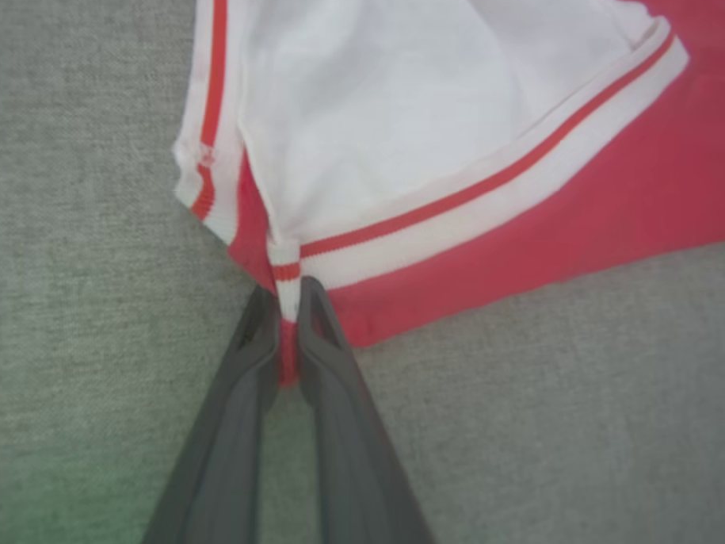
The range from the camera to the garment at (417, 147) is 4.3 inches.
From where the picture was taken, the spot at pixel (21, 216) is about 3.2 inches away.
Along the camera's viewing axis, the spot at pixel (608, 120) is 5.1 inches out.
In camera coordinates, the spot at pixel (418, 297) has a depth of 4.2 inches.
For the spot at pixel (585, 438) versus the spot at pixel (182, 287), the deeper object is the spot at pixel (585, 438).
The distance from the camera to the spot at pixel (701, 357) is 5.6 inches.
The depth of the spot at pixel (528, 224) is 4.6 inches.
